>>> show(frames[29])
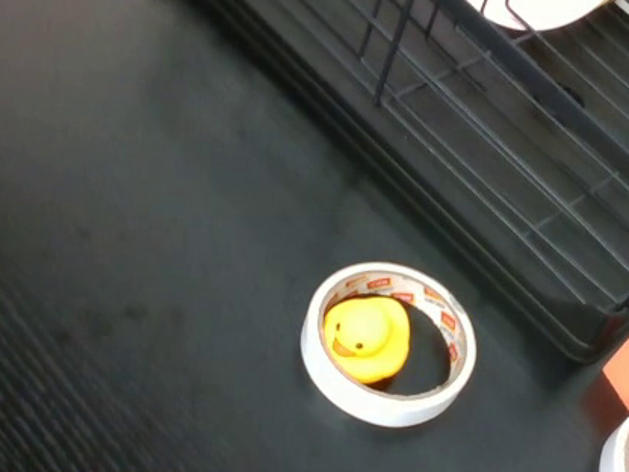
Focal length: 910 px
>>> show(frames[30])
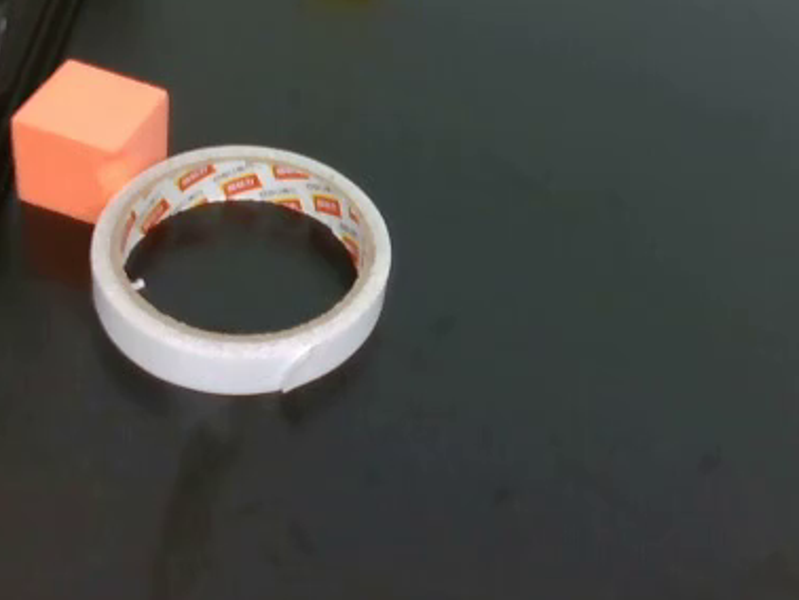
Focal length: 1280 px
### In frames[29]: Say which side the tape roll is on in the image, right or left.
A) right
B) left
A) right

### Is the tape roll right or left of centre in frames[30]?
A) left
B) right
A) left

